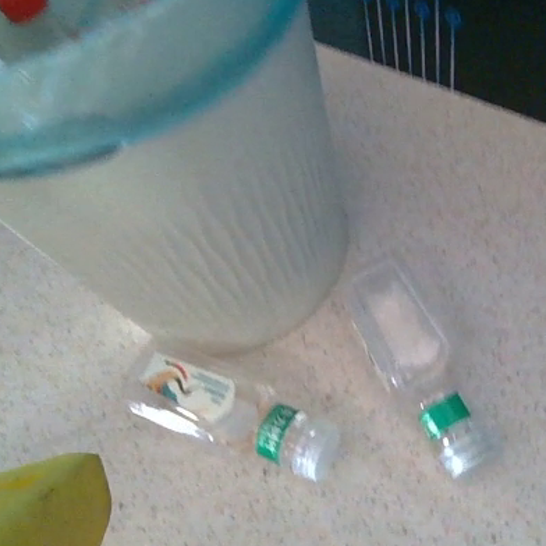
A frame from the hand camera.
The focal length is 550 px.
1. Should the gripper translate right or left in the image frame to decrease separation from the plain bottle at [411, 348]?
right
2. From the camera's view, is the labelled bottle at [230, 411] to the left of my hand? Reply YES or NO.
YES
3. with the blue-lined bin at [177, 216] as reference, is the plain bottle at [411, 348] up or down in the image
down
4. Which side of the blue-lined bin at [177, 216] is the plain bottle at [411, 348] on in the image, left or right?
right
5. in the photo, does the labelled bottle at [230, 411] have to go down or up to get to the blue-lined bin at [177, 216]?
up
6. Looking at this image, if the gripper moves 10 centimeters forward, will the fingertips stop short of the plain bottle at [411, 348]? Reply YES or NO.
YES
